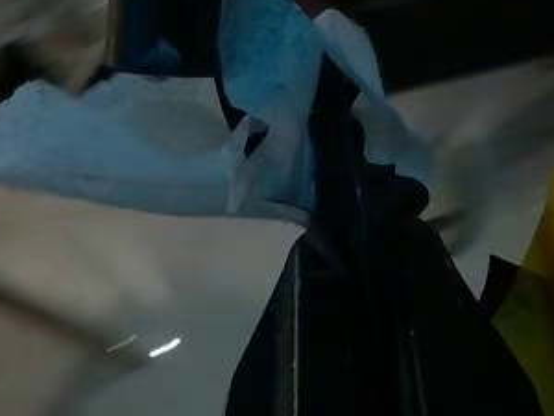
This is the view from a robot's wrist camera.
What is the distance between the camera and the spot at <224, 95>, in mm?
106 mm
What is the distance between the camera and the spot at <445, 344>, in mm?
78 mm
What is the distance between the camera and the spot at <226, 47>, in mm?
110 mm
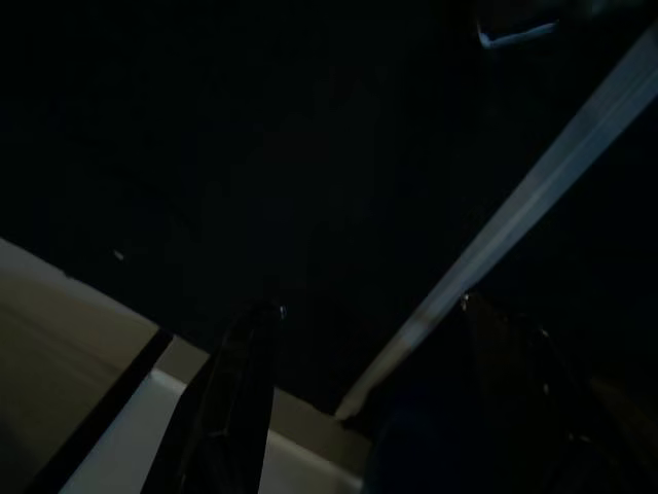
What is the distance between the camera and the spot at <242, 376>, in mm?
79 mm
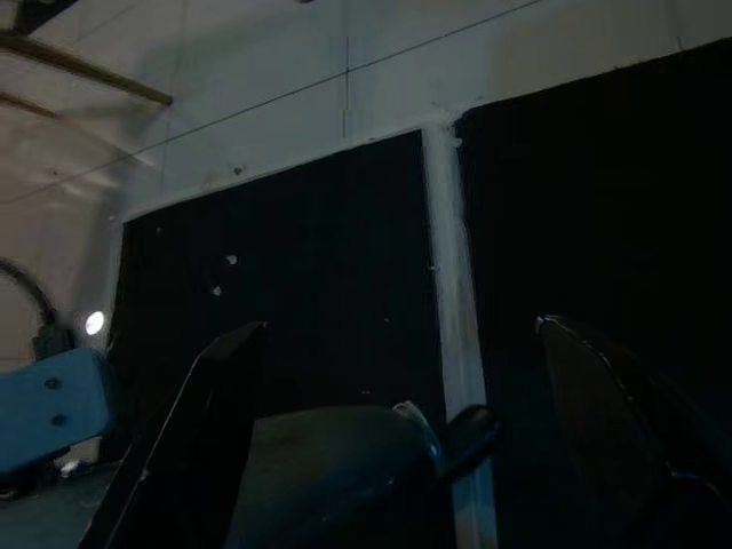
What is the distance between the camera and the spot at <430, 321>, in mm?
742 mm
